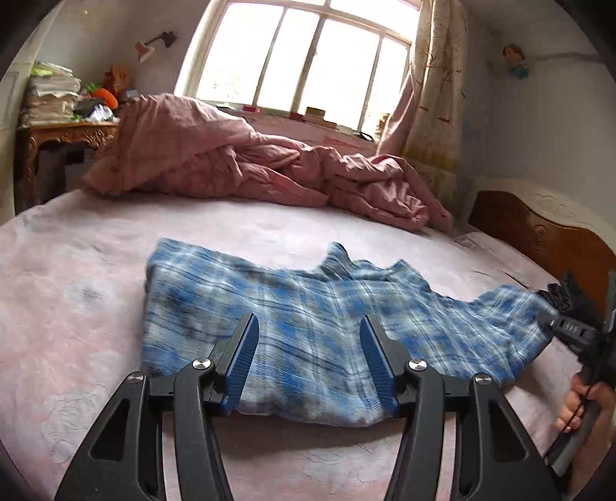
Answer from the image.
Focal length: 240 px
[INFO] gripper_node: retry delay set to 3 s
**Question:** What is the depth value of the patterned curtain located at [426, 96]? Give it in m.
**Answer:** Roughly 1.039 meters from the viewpoint.

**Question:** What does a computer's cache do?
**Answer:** Keeps frequently used data quickly available

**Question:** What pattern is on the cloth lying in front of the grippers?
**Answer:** A plaid check pattern

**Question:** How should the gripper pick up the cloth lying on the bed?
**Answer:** Pinch it gently by an edge and lift slowly so it doesn't bunch up or snag.

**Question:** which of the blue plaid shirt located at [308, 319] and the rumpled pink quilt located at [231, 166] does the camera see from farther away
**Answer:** I think the rumpled pink quilt.

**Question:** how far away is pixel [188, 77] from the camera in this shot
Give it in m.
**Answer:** 1.104 meters.

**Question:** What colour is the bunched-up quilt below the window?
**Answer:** Pink

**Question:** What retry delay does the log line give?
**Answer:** The log line gives a retry delay of 3 s.

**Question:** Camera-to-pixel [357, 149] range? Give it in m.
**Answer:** Maybe 1.327 meters.

